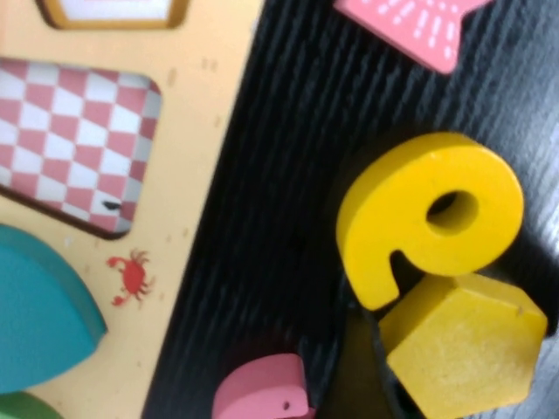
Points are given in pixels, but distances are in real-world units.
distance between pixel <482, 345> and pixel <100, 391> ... 8.1 centimetres
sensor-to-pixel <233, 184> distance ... 10.6 centimetres
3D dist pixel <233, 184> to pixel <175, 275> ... 2.2 centimetres
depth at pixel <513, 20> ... 9.7 centimetres
